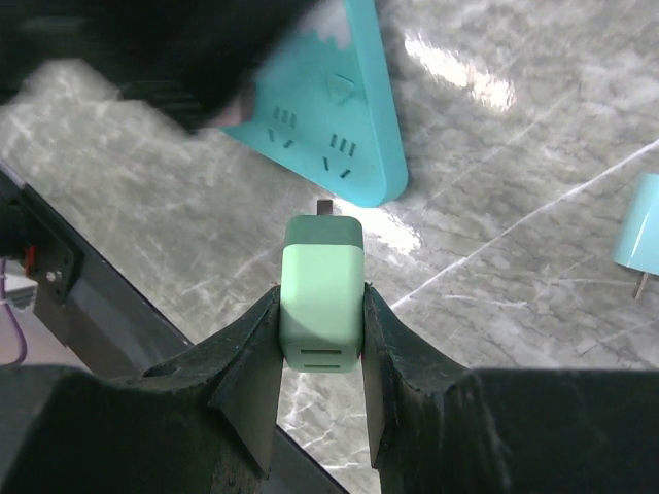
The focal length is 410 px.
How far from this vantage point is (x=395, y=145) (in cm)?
22.3

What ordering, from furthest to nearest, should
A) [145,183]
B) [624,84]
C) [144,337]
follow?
[144,337] > [145,183] > [624,84]

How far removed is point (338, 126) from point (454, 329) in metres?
0.138

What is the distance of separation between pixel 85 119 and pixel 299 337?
382mm

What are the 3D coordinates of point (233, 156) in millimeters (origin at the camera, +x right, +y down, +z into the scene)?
(-77, -66, 302)

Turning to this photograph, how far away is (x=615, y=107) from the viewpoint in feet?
0.637

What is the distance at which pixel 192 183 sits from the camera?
324mm

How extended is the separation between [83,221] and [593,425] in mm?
456

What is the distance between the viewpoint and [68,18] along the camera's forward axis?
0.326ft

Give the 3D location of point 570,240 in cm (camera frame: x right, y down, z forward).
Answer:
(12.3, -0.2, 21.1)

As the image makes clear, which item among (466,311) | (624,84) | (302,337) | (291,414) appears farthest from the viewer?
(466,311)

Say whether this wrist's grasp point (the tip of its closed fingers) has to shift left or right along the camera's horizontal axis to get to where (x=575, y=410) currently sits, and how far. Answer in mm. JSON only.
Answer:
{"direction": "right", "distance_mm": 25}

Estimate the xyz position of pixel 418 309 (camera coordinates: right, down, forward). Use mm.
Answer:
(51, 40, 254)

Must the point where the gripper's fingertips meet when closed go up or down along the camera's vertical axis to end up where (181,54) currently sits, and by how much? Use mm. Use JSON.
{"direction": "up", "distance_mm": 75}

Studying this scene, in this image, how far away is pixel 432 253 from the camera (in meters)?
0.245

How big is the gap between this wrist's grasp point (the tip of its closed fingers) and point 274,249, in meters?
0.154

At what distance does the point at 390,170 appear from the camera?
0.716 ft

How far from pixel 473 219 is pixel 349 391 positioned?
0.214 metres

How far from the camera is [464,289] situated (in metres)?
0.239

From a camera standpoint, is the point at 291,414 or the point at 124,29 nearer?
the point at 291,414

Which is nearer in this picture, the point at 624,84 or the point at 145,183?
the point at 624,84

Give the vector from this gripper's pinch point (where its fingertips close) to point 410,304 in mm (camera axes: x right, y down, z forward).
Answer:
(51, 19, 107)

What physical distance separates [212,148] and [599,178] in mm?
255

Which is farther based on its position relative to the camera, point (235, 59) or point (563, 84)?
point (563, 84)

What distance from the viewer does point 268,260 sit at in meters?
0.301

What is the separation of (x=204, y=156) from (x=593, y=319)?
281 mm

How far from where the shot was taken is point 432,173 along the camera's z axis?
0.238 meters
